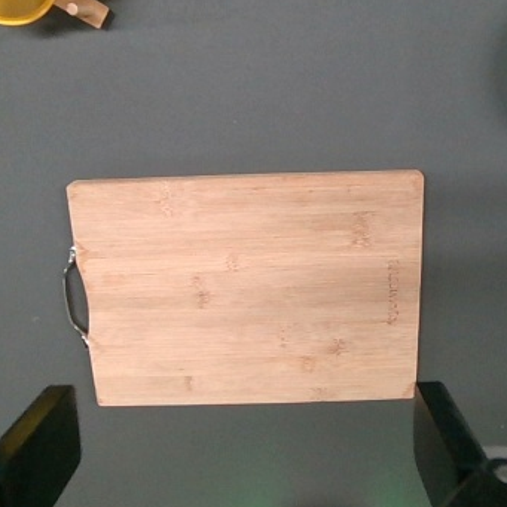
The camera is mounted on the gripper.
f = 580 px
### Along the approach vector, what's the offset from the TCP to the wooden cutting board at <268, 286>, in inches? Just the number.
15.5

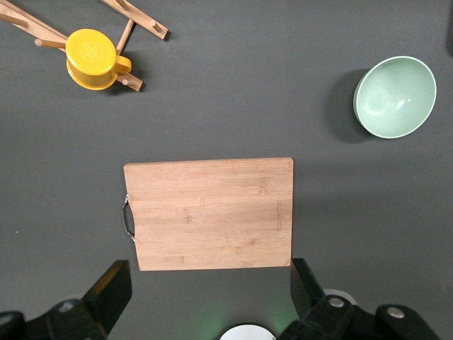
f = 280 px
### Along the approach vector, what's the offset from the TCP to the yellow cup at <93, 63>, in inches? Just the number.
9.8

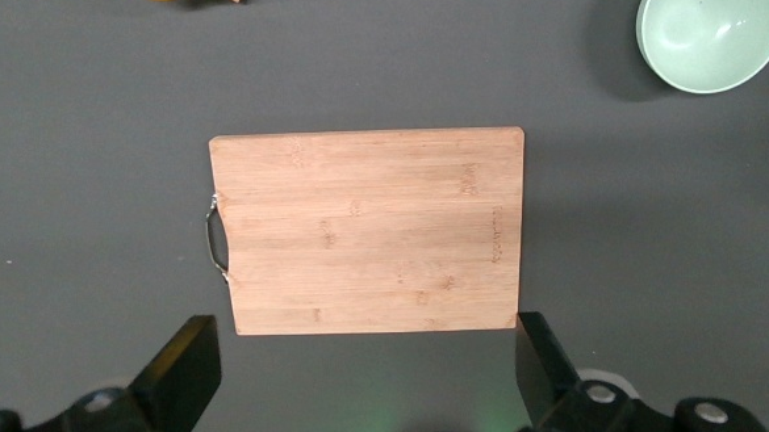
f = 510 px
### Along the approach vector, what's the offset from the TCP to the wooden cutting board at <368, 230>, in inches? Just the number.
15.5

